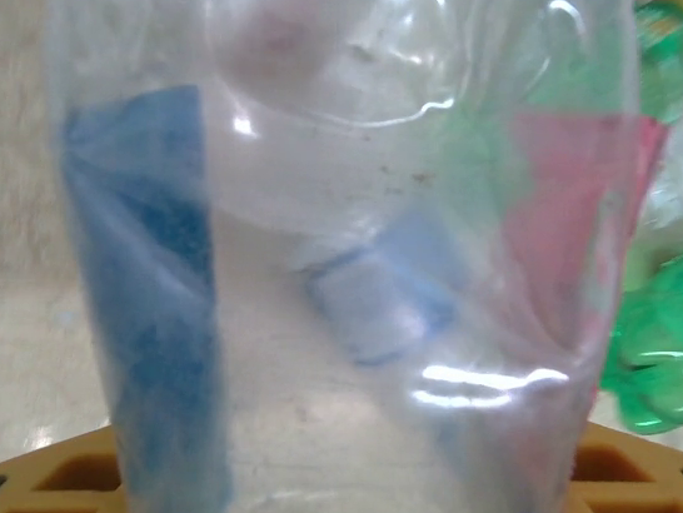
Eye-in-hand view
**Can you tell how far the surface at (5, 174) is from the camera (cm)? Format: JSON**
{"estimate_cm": 16.9}

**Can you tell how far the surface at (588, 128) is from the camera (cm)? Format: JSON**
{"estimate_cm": 22.1}

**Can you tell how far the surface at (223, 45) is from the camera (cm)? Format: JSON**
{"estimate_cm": 18.4}

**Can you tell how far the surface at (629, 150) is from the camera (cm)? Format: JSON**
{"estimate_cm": 22.8}

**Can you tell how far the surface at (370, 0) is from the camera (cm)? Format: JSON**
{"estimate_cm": 20.7}

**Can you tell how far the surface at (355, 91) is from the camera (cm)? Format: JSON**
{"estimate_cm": 20.0}

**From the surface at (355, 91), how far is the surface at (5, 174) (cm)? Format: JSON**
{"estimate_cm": 13.5}

